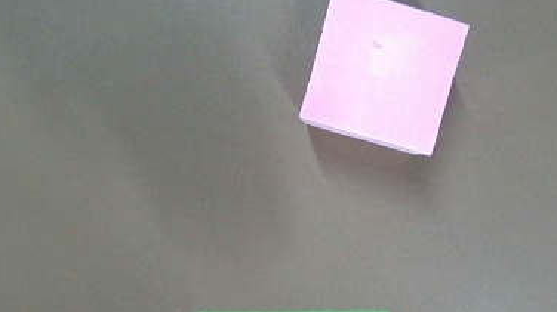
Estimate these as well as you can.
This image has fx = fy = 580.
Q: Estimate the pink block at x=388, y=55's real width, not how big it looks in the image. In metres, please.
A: 0.060
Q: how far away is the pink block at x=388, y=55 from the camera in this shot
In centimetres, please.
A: 25.4
